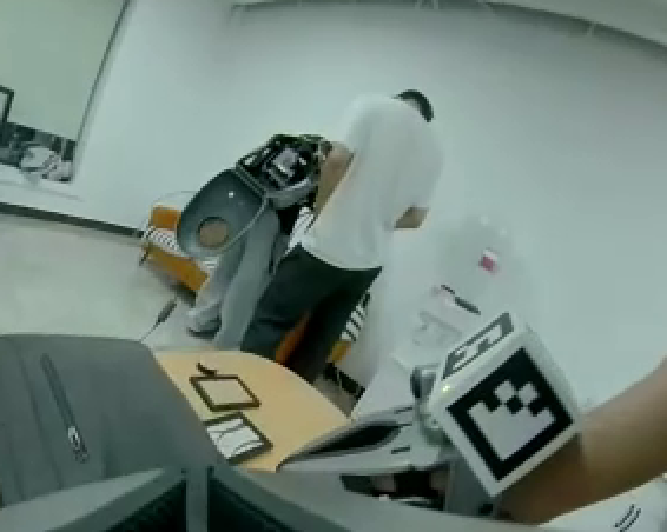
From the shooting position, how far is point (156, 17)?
259.2 centimetres

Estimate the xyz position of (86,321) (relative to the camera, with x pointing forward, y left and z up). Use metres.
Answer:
(1.401, 1.166, -0.257)

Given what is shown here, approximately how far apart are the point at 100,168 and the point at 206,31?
1.697m

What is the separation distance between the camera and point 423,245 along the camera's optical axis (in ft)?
7.362

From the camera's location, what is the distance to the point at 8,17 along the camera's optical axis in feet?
5.509

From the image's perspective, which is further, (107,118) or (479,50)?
(107,118)

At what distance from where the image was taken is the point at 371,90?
97.93 inches

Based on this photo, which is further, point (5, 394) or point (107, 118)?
point (107, 118)

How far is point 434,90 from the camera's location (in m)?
2.294

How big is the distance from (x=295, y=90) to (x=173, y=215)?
140.4 centimetres

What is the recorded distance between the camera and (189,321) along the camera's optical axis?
1.901 meters

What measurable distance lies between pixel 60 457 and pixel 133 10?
11.438 ft

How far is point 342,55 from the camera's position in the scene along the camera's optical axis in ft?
8.556

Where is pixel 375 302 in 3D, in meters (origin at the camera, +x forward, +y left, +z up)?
(2.319, -0.270, -0.226)

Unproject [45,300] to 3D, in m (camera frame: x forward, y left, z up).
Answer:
(1.364, 1.403, -0.149)

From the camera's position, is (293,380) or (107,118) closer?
(293,380)

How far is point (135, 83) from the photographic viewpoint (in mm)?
2662

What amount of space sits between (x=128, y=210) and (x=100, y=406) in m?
3.245

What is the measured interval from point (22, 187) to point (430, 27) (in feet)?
10.824

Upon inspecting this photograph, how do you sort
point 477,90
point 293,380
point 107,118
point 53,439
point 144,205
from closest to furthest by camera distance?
point 53,439 → point 293,380 → point 477,90 → point 107,118 → point 144,205

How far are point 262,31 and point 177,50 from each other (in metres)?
0.799

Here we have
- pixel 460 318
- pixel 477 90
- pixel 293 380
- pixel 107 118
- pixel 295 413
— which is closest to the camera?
pixel 295 413

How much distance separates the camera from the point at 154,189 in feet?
10.383
